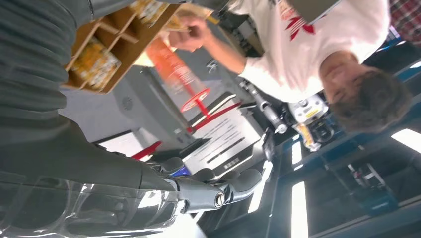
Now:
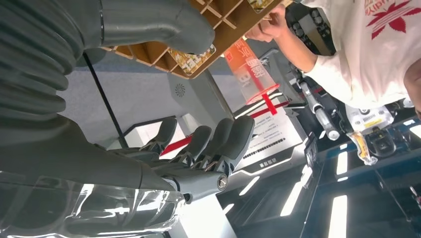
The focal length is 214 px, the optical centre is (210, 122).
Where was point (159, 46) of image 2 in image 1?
hidden
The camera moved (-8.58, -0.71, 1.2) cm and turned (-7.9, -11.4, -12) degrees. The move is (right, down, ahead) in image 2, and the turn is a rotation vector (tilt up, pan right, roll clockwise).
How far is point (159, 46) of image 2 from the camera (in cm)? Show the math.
In image 1: hidden, so can't triangulate
Depth by eye ≈ 26.5 cm
